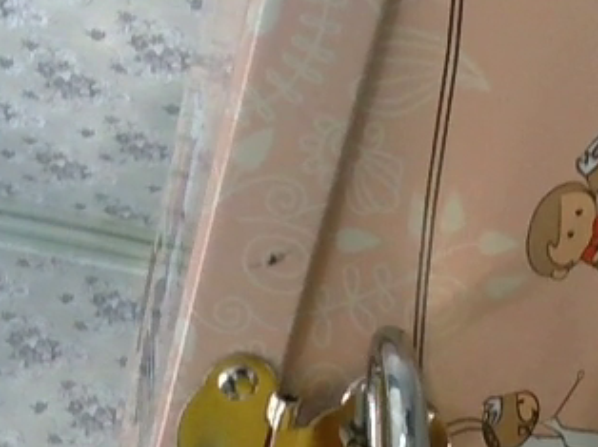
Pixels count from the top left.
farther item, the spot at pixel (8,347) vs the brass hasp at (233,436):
The spot at pixel (8,347).
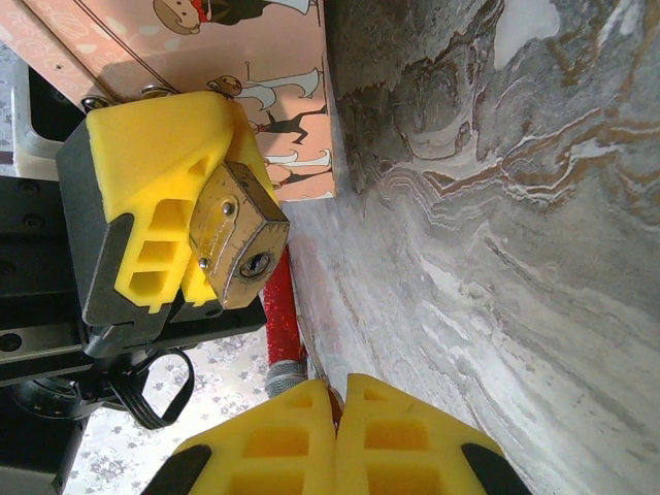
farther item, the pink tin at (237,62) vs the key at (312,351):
The key.
